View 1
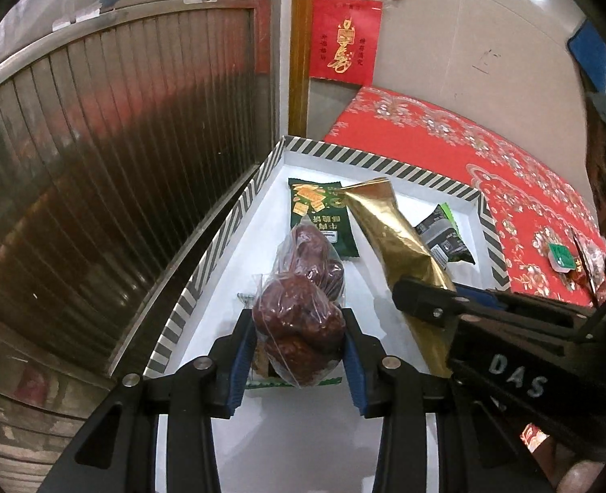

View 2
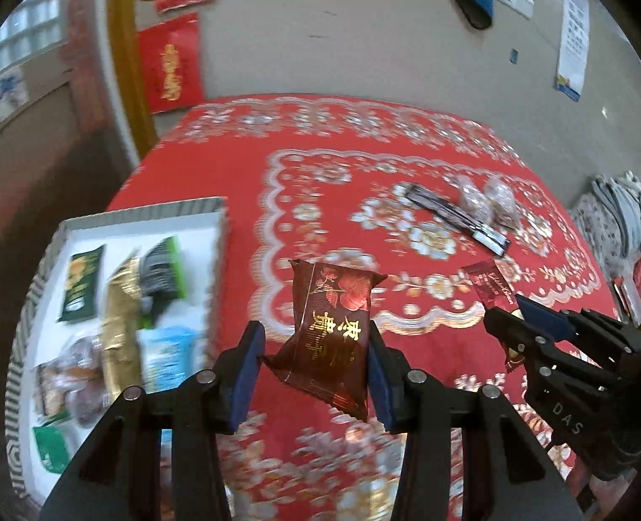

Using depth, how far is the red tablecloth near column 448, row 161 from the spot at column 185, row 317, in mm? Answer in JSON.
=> {"value_mm": 449}
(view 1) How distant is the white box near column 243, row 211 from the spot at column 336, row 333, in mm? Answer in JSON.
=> {"value_mm": 128}
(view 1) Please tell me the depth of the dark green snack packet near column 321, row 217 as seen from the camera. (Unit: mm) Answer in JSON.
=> {"value_mm": 204}
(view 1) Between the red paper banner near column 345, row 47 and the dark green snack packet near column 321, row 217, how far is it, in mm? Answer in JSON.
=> {"value_mm": 578}
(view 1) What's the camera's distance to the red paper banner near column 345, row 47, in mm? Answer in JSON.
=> {"value_mm": 489}
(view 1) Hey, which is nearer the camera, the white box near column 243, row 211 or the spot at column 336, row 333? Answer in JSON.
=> {"value": "spot at column 336, row 333"}
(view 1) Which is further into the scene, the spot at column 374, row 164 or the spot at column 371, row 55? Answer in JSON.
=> {"value": "spot at column 371, row 55"}
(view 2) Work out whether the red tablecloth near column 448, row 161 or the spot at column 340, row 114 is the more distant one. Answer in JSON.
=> {"value": "spot at column 340, row 114"}
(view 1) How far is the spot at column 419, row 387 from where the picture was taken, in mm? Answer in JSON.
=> {"value_mm": 62}
